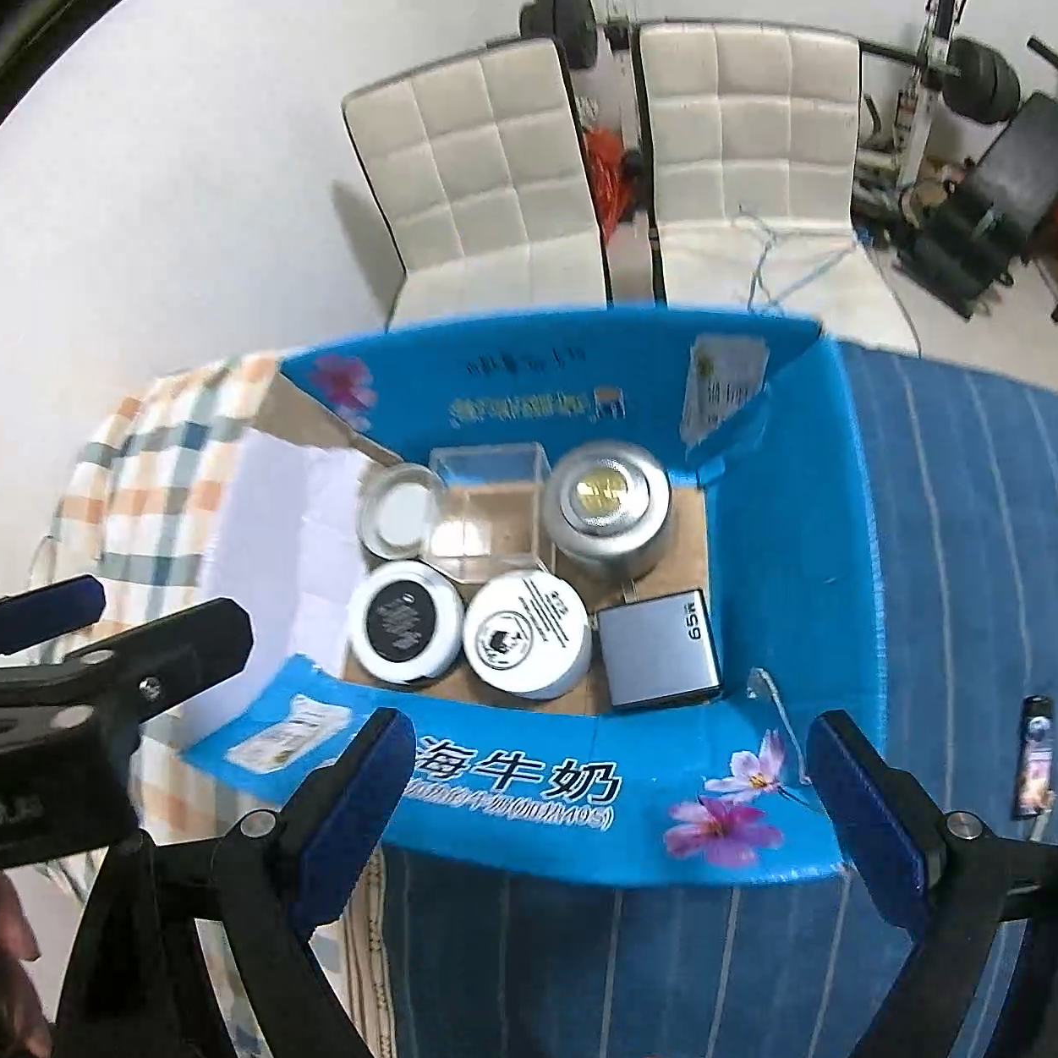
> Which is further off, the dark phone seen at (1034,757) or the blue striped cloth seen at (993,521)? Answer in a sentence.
My answer is the blue striped cloth.
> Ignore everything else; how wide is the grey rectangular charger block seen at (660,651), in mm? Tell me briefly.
Looks like 56 mm.
